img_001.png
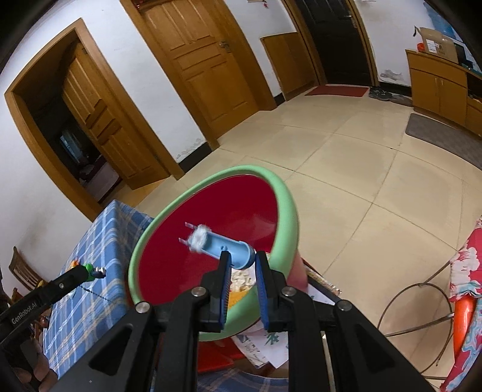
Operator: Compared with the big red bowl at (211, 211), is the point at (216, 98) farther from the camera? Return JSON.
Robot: {"result": true}
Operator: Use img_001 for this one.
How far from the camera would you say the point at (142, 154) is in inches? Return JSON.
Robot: {"result_in": 64.8}
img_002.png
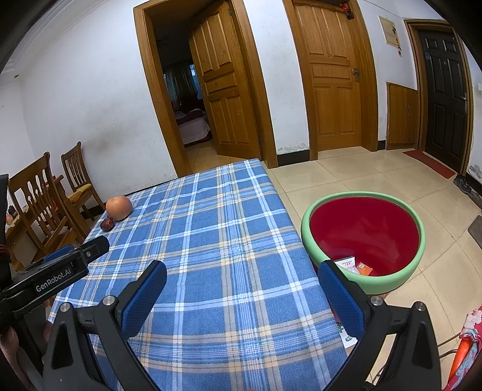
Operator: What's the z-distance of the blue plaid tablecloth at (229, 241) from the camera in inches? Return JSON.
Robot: {"result_in": 11.6}
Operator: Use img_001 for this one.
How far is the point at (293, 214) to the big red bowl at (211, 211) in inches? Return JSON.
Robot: {"result_in": 7.7}
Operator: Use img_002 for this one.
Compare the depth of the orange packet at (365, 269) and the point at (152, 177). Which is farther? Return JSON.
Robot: {"result": "point at (152, 177)"}
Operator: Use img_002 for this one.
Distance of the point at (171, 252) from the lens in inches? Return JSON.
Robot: {"result_in": 11.8}
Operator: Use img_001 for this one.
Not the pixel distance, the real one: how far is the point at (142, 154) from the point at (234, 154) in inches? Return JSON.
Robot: {"result_in": 38.2}
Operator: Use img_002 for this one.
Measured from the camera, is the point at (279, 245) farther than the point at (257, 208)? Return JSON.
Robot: {"result": false}
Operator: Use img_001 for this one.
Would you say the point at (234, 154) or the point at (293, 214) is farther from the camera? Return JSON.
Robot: {"result": "point at (234, 154)"}
